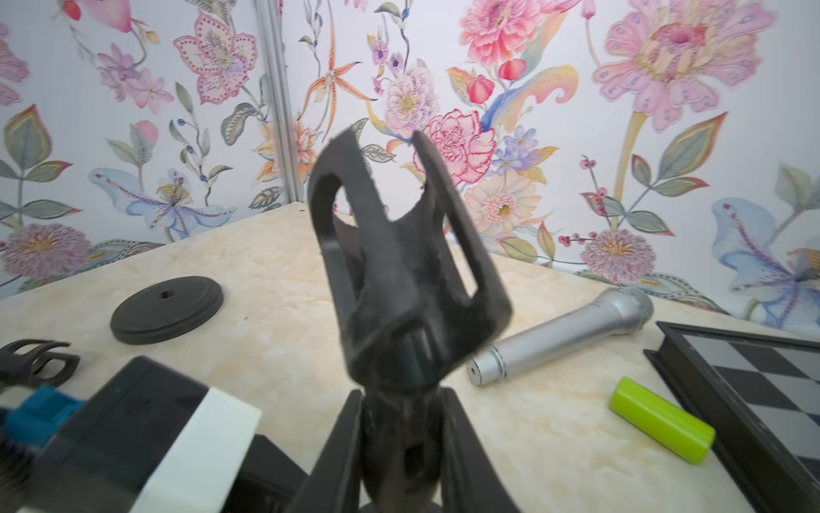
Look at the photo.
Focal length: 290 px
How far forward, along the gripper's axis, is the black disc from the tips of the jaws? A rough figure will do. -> 22 centimetres.
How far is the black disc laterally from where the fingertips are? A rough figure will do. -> Left: 27 centimetres.
